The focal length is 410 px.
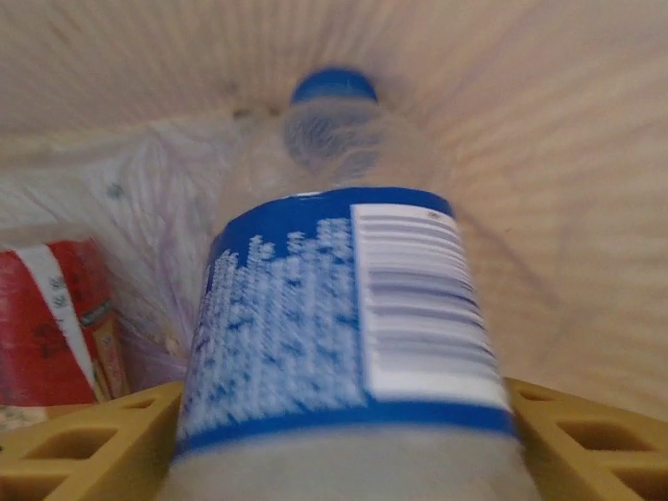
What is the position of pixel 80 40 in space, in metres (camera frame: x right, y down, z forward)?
(-0.067, -0.056, 0.108)

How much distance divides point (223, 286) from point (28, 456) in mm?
39

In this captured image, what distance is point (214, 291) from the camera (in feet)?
0.249

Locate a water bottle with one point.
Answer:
(334, 314)

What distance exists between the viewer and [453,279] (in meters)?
0.074

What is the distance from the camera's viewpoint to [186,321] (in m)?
0.184

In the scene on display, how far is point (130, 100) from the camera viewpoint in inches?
6.00

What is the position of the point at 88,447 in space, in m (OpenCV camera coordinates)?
(-0.044, 0.036, 0.073)

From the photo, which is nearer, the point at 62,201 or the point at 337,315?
the point at 337,315

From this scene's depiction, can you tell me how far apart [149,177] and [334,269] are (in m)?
0.144

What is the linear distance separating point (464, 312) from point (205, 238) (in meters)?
0.141

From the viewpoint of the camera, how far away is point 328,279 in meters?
0.066

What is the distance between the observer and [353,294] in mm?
65

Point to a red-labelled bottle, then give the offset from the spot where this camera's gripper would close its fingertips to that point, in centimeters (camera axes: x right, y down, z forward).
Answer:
(53,324), offset (-8.9, -1.0, 3.5)

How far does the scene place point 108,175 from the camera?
0.178 meters

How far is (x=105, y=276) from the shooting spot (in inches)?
6.80

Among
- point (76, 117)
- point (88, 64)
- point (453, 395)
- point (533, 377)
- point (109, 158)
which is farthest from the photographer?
point (533, 377)

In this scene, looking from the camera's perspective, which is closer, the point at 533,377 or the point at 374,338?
the point at 374,338

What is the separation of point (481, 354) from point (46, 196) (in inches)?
7.24
